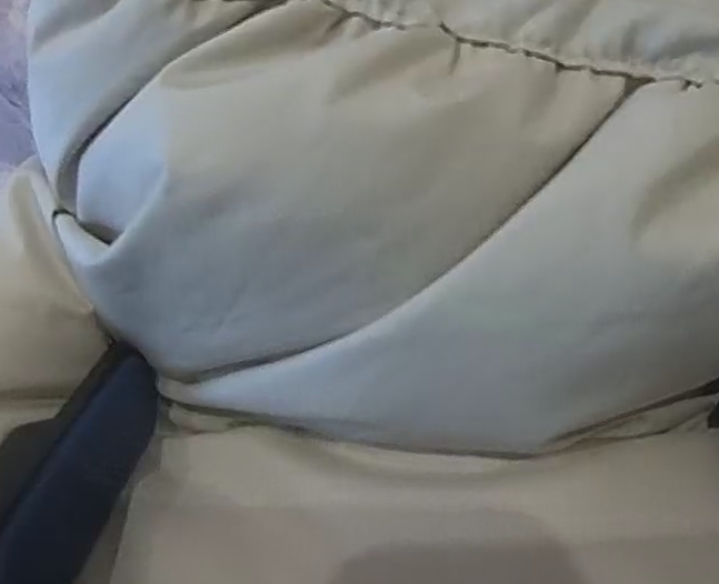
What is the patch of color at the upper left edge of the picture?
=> It is a bit of a pale purple surface that looks like cloth.
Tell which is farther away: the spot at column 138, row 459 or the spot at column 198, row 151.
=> The spot at column 138, row 459.
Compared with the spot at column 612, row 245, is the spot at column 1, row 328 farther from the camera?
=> Yes.
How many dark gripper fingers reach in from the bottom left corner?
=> There is one dark finger reaching in from the bottom left.
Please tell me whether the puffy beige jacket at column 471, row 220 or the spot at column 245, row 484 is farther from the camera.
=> The spot at column 245, row 484.
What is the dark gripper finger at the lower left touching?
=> puffy cream fabric
